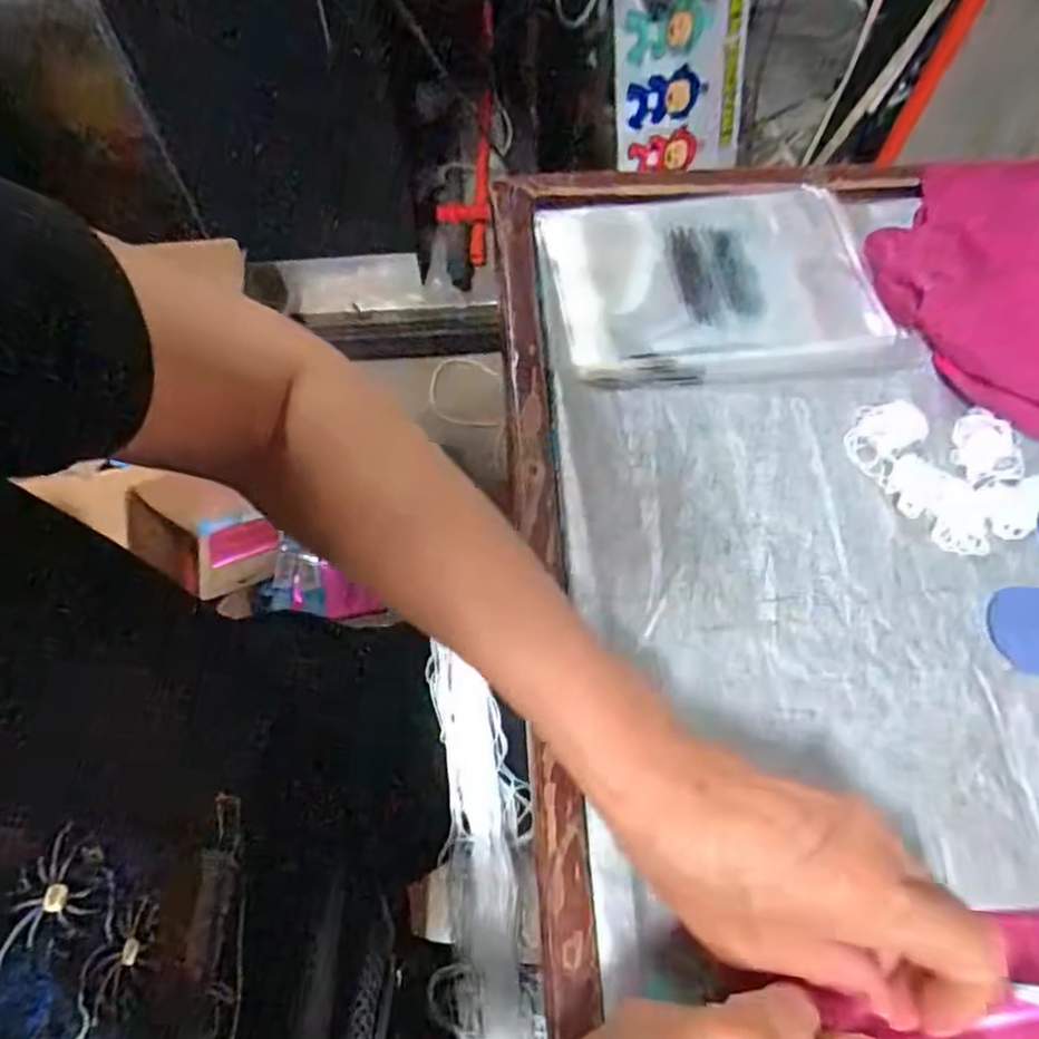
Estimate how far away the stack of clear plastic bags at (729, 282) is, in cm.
44.2
